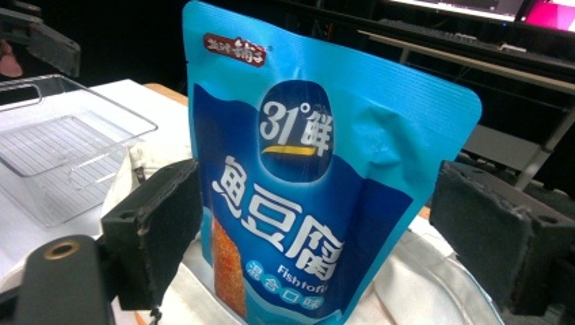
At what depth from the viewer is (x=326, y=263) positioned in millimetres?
175

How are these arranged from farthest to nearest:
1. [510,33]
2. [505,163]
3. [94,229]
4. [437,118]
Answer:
[505,163] → [510,33] → [94,229] → [437,118]

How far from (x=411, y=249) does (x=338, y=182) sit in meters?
0.14

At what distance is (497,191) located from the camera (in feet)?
0.24

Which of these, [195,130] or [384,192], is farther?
[195,130]

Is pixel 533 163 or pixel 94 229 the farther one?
pixel 533 163

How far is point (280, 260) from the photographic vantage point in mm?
197

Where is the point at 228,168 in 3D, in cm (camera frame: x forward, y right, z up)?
(22.5, -4.4, -0.5)

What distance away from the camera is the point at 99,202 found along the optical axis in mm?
371

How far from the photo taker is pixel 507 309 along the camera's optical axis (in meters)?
0.07

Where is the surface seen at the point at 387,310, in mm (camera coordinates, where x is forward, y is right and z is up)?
(271, 92, -137)

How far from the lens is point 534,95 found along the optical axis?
146.6cm

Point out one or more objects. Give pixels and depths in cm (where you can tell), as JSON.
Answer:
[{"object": "pouch", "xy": [319, 197], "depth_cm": 17.8}, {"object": "tray", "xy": [61, 159]}]

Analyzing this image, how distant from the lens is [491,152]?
150.1cm

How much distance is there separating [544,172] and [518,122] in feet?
1.35

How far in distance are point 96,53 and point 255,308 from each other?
1.45m

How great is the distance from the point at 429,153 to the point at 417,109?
0.066ft

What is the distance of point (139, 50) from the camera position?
1433mm
